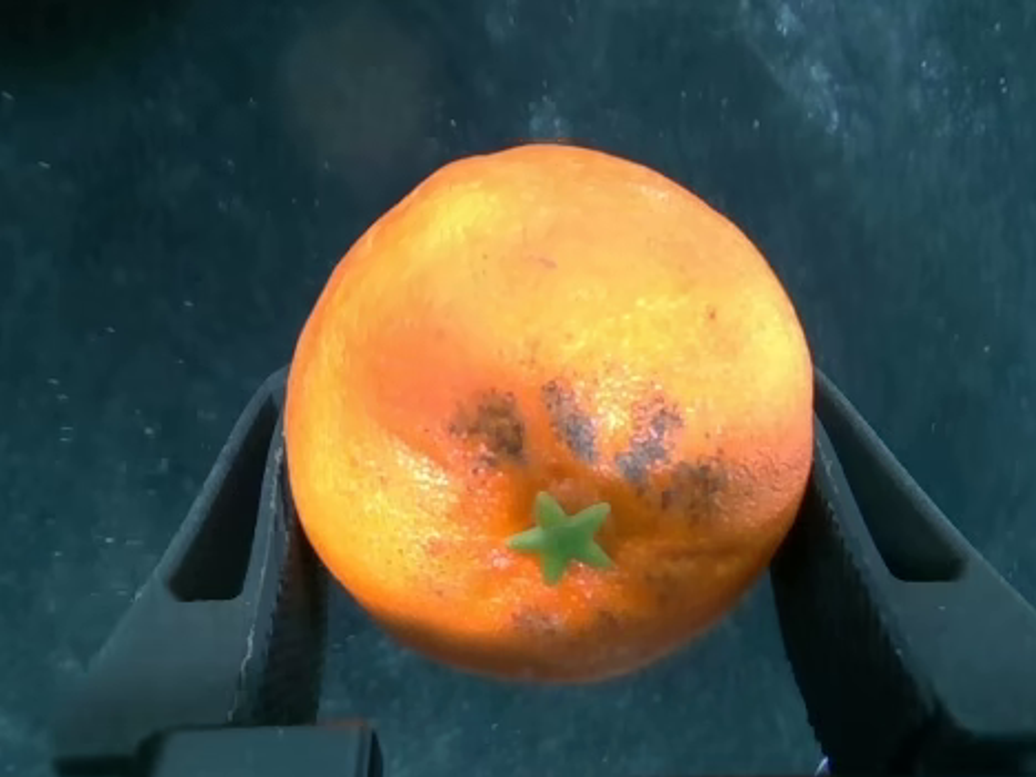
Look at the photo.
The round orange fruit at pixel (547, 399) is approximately 6.4 cm in width.
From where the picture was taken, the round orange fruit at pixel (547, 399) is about 7.4 cm away.
